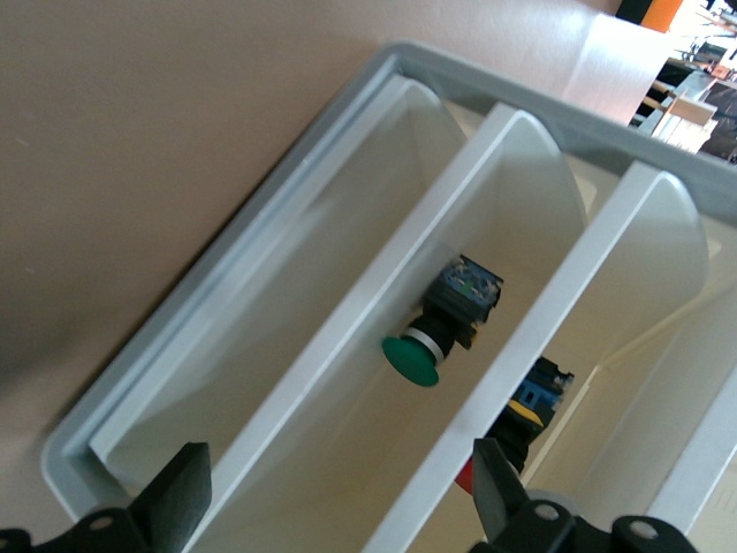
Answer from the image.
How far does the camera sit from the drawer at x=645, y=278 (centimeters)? 25.1
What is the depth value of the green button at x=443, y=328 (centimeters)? 25.3
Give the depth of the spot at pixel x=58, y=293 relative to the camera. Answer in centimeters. 17.6
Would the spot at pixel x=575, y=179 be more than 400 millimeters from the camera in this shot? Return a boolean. false
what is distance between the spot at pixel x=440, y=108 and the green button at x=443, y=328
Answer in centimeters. 11.9
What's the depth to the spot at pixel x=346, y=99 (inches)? 9.0
